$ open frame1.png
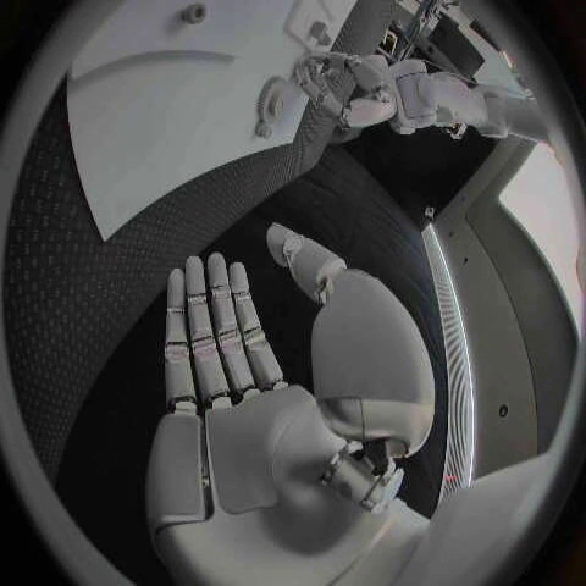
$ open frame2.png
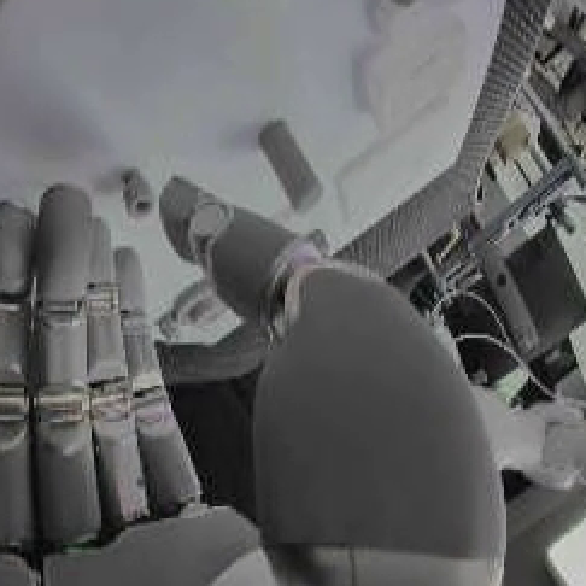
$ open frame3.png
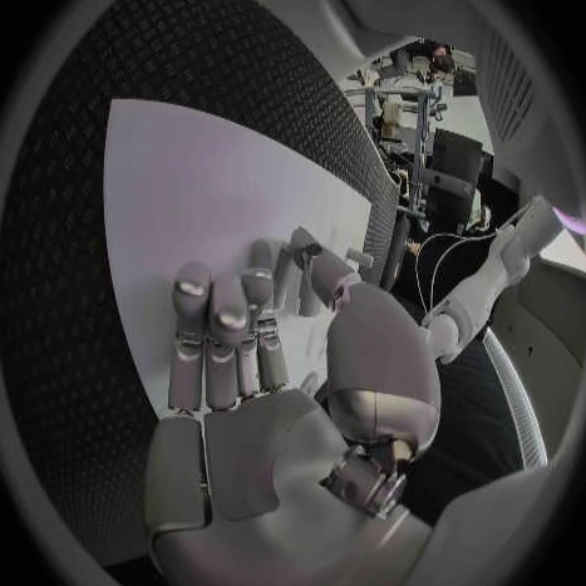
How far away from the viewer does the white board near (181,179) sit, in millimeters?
77
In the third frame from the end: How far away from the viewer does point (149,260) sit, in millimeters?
163
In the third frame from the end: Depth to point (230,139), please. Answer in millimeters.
171
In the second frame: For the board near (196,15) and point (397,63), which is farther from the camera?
point (397,63)
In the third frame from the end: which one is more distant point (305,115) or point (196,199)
point (305,115)
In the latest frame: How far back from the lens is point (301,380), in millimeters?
302
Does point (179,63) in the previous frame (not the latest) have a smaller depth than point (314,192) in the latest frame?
yes
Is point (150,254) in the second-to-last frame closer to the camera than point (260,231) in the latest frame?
no
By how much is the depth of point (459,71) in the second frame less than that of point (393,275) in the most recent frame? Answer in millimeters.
1157
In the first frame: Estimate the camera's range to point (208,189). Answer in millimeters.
201
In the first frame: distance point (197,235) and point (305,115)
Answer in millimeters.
323
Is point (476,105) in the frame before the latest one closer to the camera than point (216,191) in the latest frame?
no
